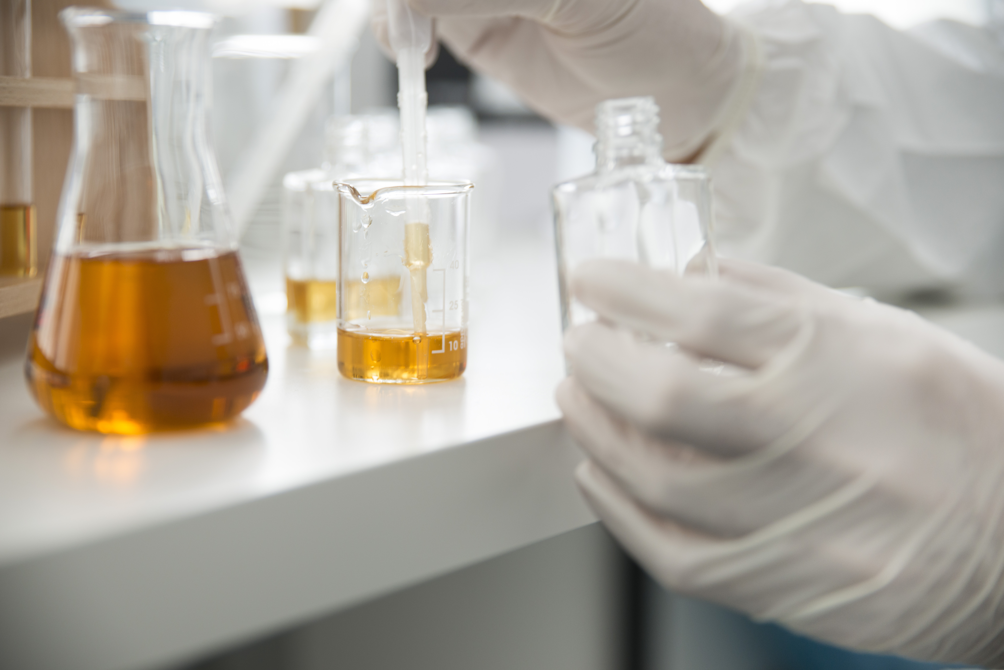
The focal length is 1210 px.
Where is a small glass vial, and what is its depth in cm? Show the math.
Location: (632, 204)
Opposite edges: (593, 318), (654, 99)
Span in pixels = √((654 - 593)² + (318 - 99)²) = 227 px
True span ≈ 6.2 cm
Depth = focal length × true span / span in pixels = 1210 × 6.2 / 227 = 33.0 cm
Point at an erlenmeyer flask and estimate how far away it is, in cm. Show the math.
Location: (143, 243)
Opposite edges: (140, 14), (149, 430)
Span in pixels = √((149 - 140)² + (430 - 14)²) = 416 px
True span ≈ 9.6 cm
Depth = focal length × true span / span in pixels = 1210 × 9.6 / 416 = 27.9 cm
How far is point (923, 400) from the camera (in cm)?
29.8
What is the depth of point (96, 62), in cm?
27.4
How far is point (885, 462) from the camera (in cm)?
29.1
